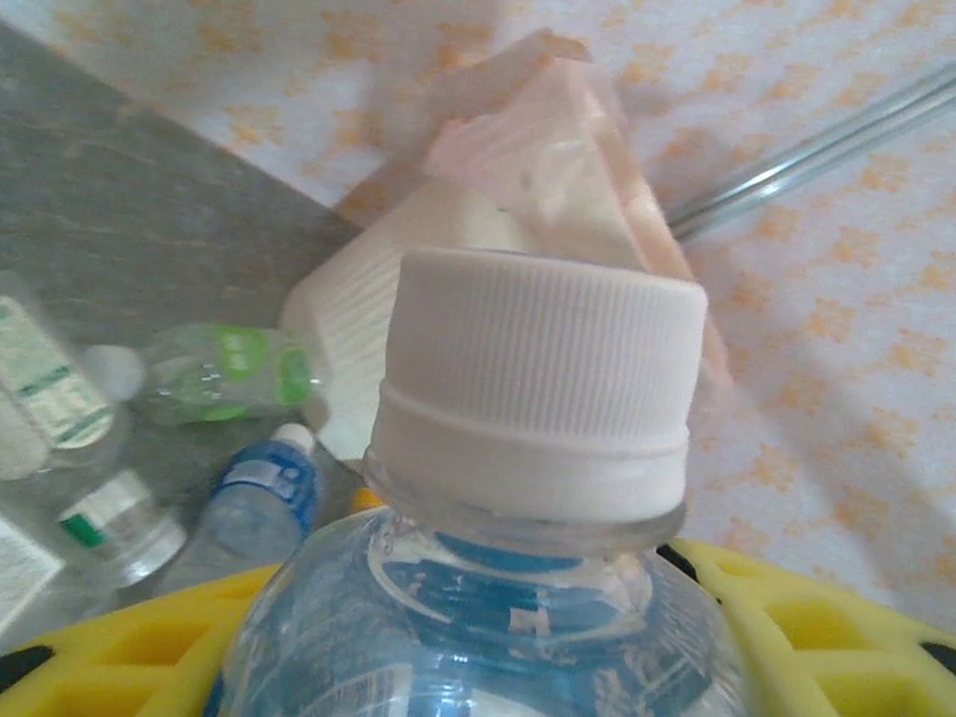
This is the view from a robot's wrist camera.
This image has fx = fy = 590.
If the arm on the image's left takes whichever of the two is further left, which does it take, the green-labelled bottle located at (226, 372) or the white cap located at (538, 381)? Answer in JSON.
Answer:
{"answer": "the green-labelled bottle"}
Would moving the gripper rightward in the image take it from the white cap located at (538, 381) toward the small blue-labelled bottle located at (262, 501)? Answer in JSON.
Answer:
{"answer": "no"}
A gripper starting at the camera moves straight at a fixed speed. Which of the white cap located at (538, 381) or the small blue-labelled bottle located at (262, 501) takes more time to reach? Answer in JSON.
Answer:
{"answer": "the small blue-labelled bottle"}
